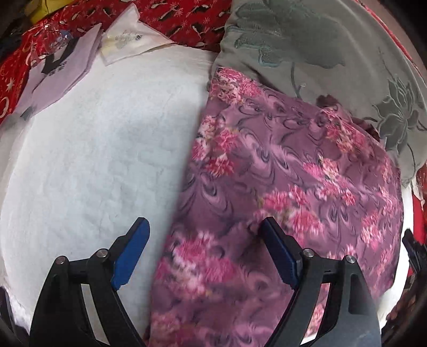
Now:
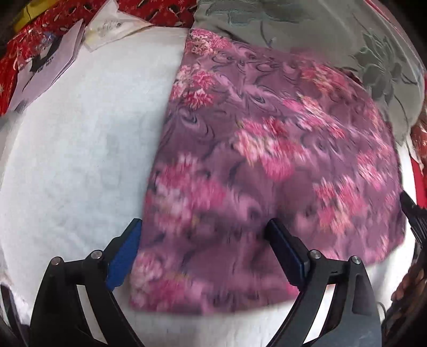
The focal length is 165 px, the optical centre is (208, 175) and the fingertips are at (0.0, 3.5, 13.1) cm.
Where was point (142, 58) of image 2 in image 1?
[161, 87]
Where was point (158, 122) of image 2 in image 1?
[176, 179]
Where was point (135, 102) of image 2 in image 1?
[153, 146]
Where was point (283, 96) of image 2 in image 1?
[305, 160]
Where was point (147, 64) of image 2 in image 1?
[167, 96]
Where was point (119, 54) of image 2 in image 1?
[137, 75]
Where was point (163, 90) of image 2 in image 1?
[183, 137]
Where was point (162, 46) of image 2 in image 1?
[183, 74]
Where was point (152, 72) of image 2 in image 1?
[171, 108]
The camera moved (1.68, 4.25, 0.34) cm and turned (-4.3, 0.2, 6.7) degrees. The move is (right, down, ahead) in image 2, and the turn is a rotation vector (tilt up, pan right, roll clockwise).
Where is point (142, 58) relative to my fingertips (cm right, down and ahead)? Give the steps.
Same point in image 1: (161, 87)
Lens distortion: too large to triangulate
Depth by eye: about 17.1 cm
Right of the camera: about -9.1 cm
Down from the camera: about -16.1 cm
Offset = (right, down, depth) - fingertips = (-9.1, -16.1, 17.1) - (0.0, 3.5, 13.1) = (-9.1, -19.6, 4.0) cm
Between the fingers? no
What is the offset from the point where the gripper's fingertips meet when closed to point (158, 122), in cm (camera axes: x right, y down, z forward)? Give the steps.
Same point in image 1: (176, 179)
Lens distortion: too large to triangulate
Depth by eye: about 13.6 cm
Right of the camera: about -4.4 cm
Down from the camera: about -4.7 cm
Offset = (right, down, depth) - fingertips = (-4.4, -4.7, 13.6) - (0.0, 3.5, 13.1) = (-4.4, -8.2, 0.5) cm
Between the fingers? no
